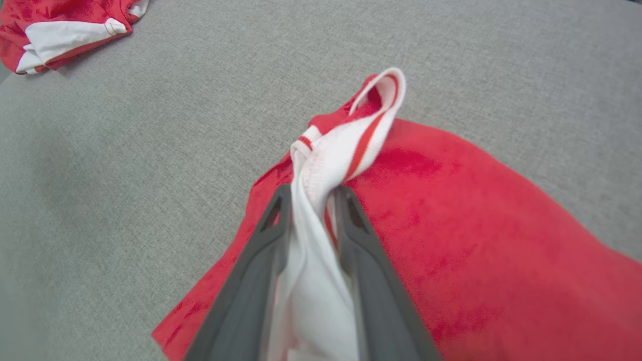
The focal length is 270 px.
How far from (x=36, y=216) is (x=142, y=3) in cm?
24.1

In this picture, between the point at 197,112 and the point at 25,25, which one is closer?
the point at 197,112

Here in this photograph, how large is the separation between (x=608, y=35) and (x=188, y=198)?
30.9cm

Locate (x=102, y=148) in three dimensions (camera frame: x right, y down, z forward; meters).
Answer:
(-0.175, -0.026, 0.210)

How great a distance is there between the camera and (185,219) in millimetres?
168

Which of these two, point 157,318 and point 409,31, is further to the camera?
point 409,31

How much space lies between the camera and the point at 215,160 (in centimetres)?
17.9

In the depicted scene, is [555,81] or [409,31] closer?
[555,81]

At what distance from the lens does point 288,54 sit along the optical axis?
20.9cm

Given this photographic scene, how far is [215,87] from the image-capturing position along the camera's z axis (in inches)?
8.19

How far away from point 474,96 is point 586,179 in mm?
72

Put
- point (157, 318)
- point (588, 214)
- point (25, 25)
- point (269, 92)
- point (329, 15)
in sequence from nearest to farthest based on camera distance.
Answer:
point (588, 214)
point (157, 318)
point (269, 92)
point (329, 15)
point (25, 25)

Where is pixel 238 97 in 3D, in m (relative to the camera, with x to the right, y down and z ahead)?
(-0.061, -0.062, 0.199)

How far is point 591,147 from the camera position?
0.464ft

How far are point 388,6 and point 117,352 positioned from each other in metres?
0.30

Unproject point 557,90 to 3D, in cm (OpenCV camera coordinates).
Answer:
(14.3, -5.4, 16.1)

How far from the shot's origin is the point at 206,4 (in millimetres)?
267

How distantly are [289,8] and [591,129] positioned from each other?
23.7 cm

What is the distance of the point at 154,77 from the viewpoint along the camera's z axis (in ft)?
0.75

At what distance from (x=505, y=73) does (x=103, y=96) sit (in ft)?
1.05

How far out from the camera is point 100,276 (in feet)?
0.55

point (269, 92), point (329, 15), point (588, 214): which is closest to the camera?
point (588, 214)

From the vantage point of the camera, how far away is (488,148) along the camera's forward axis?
15.0 cm
